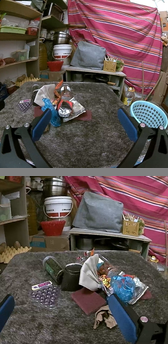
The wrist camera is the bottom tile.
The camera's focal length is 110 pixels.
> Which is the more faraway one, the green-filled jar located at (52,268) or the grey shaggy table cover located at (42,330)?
Comparing the green-filled jar located at (52,268) with the grey shaggy table cover located at (42,330), the object at greater depth is the green-filled jar.
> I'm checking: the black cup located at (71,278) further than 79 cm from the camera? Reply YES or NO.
NO.
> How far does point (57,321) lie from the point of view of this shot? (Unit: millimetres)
Point (57,321) has a depth from the camera of 230 mm.
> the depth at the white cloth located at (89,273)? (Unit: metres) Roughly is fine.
From where the picture was taken, the white cloth located at (89,273) is about 0.32 m away.
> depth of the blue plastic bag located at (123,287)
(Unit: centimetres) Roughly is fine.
The depth of the blue plastic bag located at (123,287) is 23 cm.
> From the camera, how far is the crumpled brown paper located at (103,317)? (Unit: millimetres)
From where the picture was taken, the crumpled brown paper located at (103,317) is about 230 mm away.
